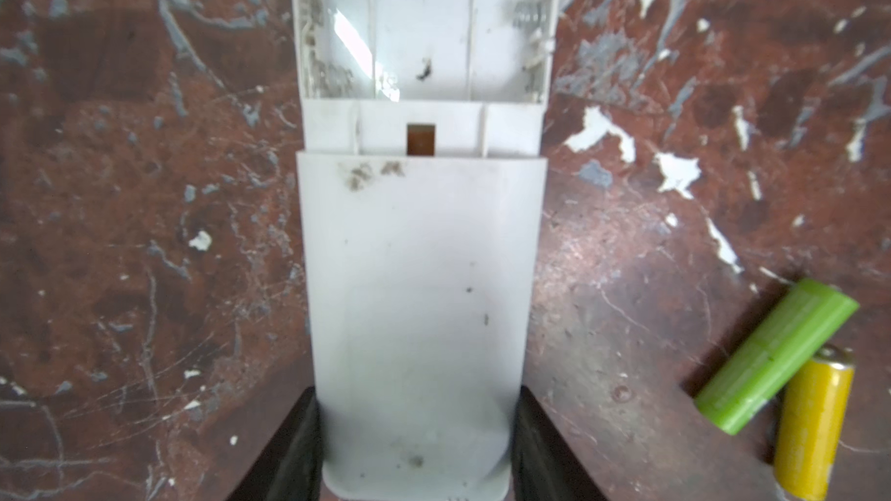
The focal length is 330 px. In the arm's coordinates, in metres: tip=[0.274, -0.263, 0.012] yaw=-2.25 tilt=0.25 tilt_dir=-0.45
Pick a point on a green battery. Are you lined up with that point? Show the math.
Green battery: pixel (781, 348)
Where the gripper would land: (418, 410)
Gap right in the image: about 0.093 m
Gap up in the image: about 0.021 m
Image right, in the arm's axes = (cos(yaw), sin(yaw)) = (cos(-2.25), sin(-2.25)) = (-0.628, -0.778)
Image up, in the arm's axes = (-sin(yaw), cos(yaw)) = (0.778, -0.628)
Move = gap right * image right + gap up * image up = 0.093 * (-0.628, -0.778) + 0.021 * (0.778, -0.628) = (-0.042, -0.086) m
Goal = tip + move = (0.274, -0.263) + (-0.042, -0.086) = (0.232, -0.349) m
Length of the move = sqrt((-0.042)^2 + (-0.086)^2) = 0.096 m
Lined up (within 0.02 m)? 0.096 >= 0.02, so no
